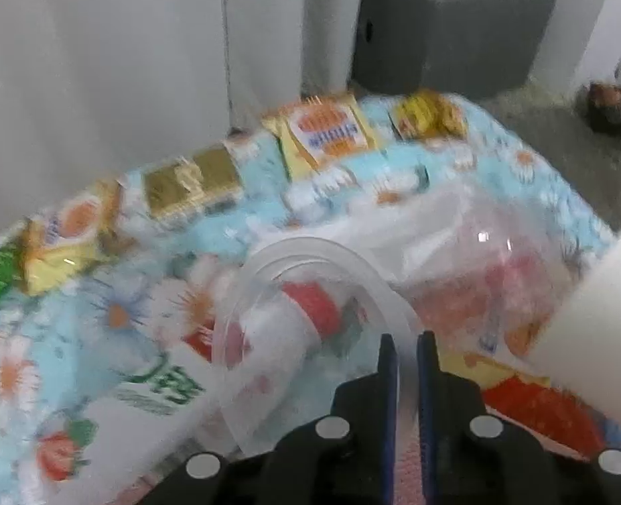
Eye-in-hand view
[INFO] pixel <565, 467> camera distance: 2.3 inches
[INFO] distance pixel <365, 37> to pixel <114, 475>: 47.9 inches
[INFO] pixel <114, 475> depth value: 5.8 inches
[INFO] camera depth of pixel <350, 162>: 12.1 inches
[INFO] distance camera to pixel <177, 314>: 9.9 inches
